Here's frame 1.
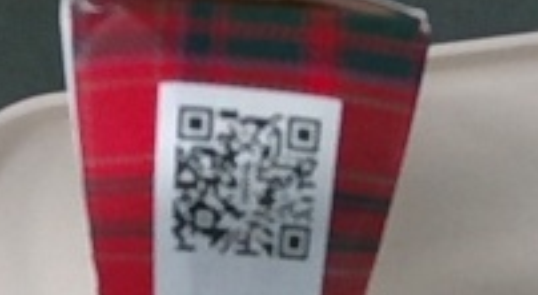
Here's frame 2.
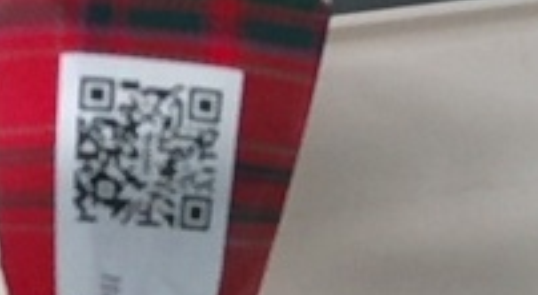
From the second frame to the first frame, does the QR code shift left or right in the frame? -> Right
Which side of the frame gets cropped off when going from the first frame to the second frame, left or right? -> Left
